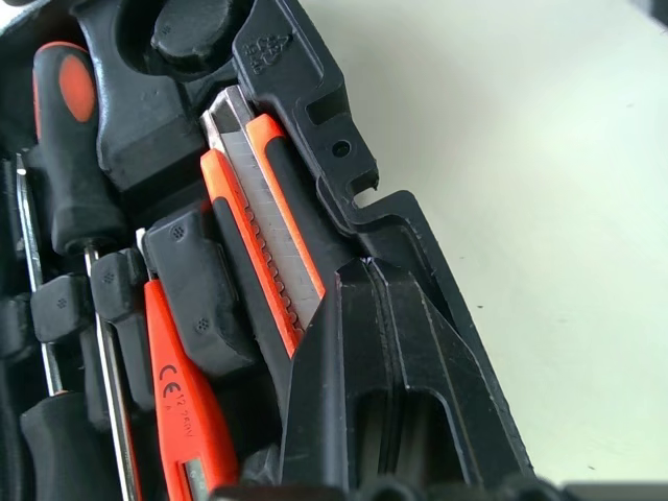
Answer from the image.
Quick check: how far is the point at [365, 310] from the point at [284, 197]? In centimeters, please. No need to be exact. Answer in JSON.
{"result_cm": 5}
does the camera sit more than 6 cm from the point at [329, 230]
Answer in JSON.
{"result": true}
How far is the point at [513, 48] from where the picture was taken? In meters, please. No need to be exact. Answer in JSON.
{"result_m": 0.13}
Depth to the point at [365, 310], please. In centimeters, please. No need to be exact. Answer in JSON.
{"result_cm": 7}
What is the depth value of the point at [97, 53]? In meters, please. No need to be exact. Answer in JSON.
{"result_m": 0.15}
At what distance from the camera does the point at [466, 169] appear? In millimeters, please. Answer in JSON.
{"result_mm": 128}
